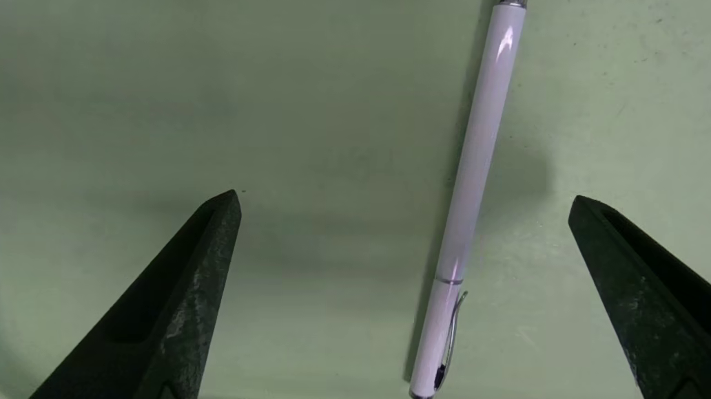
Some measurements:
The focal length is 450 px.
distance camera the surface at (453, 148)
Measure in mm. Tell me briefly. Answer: About 137 millimetres from the camera.
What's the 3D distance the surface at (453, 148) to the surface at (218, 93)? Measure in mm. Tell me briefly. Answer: Around 73 millimetres, point to point.
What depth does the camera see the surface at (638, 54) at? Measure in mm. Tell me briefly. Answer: Close to 128 millimetres.
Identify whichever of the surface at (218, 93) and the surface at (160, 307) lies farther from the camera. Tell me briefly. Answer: The surface at (218, 93).
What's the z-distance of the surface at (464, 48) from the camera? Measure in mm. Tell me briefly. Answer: 130 millimetres from the camera.
